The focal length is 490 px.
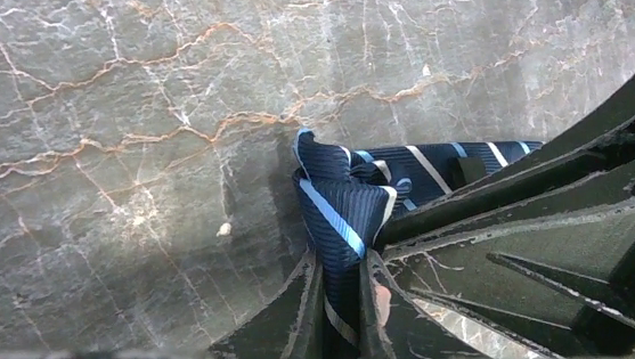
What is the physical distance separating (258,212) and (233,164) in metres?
0.016

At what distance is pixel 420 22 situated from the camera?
0.644 ft

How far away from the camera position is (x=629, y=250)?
137 mm

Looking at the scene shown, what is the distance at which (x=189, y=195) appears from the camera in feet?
0.451

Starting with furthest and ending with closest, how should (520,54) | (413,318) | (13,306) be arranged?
1. (520,54)
2. (13,306)
3. (413,318)

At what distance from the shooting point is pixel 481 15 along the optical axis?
0.222 m

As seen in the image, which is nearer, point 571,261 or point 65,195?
point 65,195

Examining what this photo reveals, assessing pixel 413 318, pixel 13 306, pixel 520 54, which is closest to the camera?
pixel 413 318

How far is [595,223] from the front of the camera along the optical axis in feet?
0.439

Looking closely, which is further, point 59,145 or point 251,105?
point 251,105

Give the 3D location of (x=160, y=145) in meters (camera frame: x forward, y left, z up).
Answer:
(0.133, 0.041, 0.009)

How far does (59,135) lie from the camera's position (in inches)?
4.68

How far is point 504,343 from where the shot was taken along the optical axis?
9.19 inches

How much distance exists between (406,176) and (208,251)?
76mm

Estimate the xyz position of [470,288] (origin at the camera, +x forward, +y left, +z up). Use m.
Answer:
(0.149, -0.048, -0.034)

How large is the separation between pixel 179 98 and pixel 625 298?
0.142 meters

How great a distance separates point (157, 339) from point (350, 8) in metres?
0.123

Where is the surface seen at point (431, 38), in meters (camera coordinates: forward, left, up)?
(0.200, -0.047, 0.057)

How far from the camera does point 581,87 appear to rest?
0.284 metres

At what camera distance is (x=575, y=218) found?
0.416 ft

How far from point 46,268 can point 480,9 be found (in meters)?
0.198

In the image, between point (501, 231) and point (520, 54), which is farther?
point (520, 54)

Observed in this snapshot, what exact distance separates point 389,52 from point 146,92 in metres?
0.093
